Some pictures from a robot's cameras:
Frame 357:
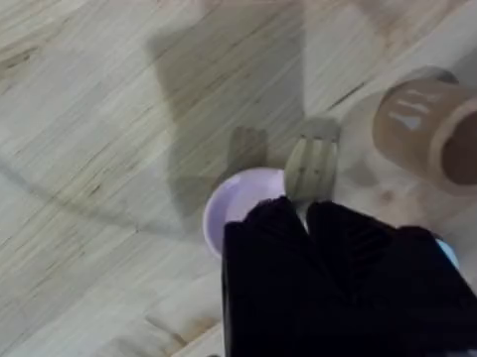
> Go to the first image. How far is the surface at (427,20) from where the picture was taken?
The surface at (427,20) sits 22.9 centimeters from the camera.
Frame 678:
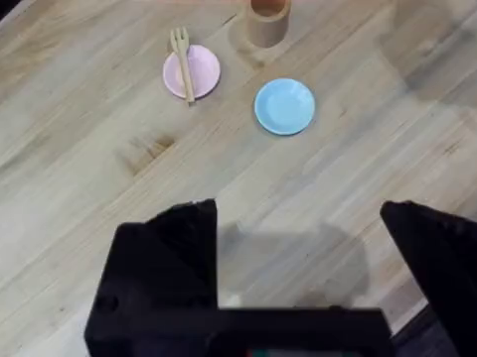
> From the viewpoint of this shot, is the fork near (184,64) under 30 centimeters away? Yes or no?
No
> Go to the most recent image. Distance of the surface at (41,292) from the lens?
Relative to the camera, the surface at (41,292) sits at a depth of 44.6 centimeters.
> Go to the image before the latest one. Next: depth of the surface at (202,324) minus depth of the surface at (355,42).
The range offset of the surface at (202,324) beyond the surface at (355,42) is 6.0 centimeters.
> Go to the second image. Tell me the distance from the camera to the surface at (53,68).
The camera is separated from the surface at (53,68) by 51.1 centimeters.
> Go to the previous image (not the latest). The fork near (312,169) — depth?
In camera coordinates, the fork near (312,169) has a depth of 19.8 centimeters.
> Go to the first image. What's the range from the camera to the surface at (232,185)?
Along the camera's viewing axis, the surface at (232,185) is 23.5 centimeters out.
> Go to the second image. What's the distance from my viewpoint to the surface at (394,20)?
The surface at (394,20) sits 51.7 centimeters from the camera.
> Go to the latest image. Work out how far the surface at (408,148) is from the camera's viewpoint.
The distance from the camera to the surface at (408,148) comes out to 47.9 centimeters.
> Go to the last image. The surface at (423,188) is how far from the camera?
The surface at (423,188) is at a depth of 46.8 centimeters.
